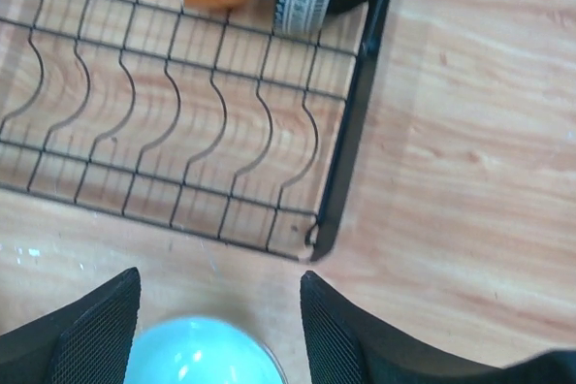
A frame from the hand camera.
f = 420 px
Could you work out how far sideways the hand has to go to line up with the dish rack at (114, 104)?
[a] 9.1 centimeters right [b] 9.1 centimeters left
[b]

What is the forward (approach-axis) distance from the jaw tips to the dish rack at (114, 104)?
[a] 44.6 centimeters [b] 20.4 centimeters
[b]

